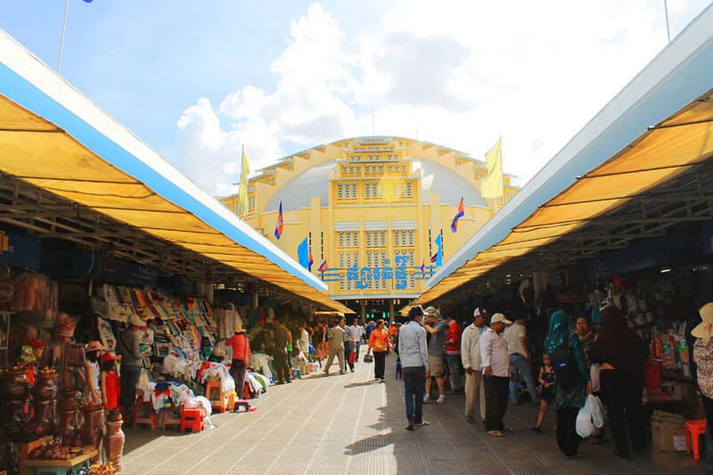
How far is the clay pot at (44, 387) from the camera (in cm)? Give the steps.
Edge pixels: (44, 370), (44, 400)
Real size ≈ 27.6 cm
Apparent size = 400 − 370 = 30 px
Focal length ≈ 600 px
Depth = focal length × real size ÷ apparent size = 600 × 27.6 ÷ 30 = 552.0 cm
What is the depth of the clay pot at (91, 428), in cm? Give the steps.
Edge pixels: (97, 404), (96, 448)
Real size ≈ 40.1 cm
Apparent size = √((97 − 96)² + (448 − 404)²) = 44 px
Depth = focal length × real size ÷ apparent size = 600 × 40.1 ÷ 44 = 546.8 cm
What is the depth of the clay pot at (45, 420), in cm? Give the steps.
Edge pixels: (44, 400), (44, 435)
Real size ≈ 31.7 cm
Apparent size = 435 − 400 = 35 px
Depth = focal length × real size ÷ apparent size = 600 × 31.7 ÷ 35 = 543.4 cm
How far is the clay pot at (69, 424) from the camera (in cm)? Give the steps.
Edge pixels: (70, 409), (70, 438)
Real size ≈ 26.3 cm
Apparent size = 438 − 409 = 29 px
Depth = focal length × real size ÷ apparent size = 600 × 26.3 ÷ 29 = 544.1 cm
